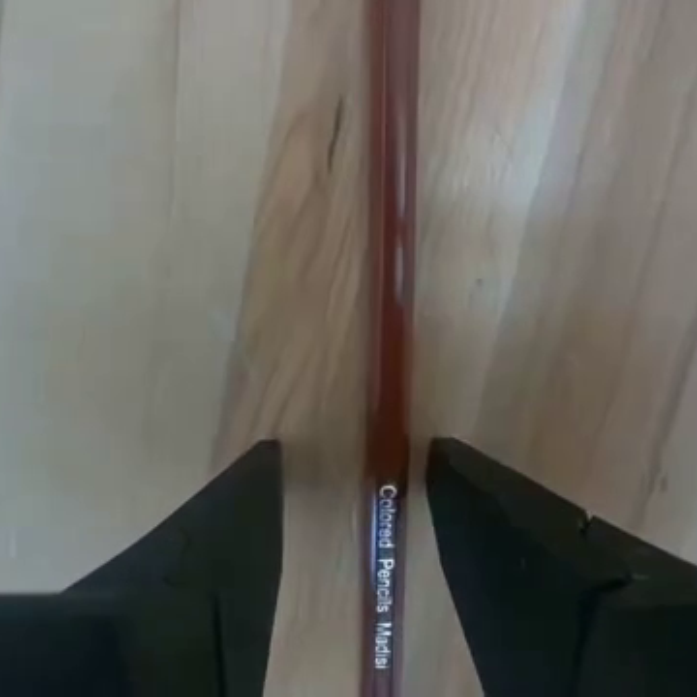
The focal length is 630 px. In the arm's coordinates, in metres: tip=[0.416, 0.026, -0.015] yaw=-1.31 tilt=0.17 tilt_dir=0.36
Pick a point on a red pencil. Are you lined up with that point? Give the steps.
Red pencil: pixel (388, 291)
Going straight down, the gripper lands at: (358, 457)
Offset right in the image ≈ 0.004 m
Offset up in the image ≈ 0.029 m
Image right, in the arm's axes = (cos(yaw), sin(yaw)) = (cos(-1.31), sin(-1.31)) = (0.258, -0.966)
Image up, in the arm's axes = (-sin(yaw), cos(yaw)) = (0.966, 0.258)
Move = offset right * image right + offset up * image up = 0.004 * (0.258, -0.966) + 0.029 * (0.966, 0.258) = (0.029, 0.004) m
New position = tip + move = (0.416, 0.026) + (0.029, 0.004) = (0.445, 0.030) m
Distance to move = sqrt(0.029^2 + 0.004^2) = 0.029 m
Lined up (within 0.02 m)? 0.029 >= 0.02, so no
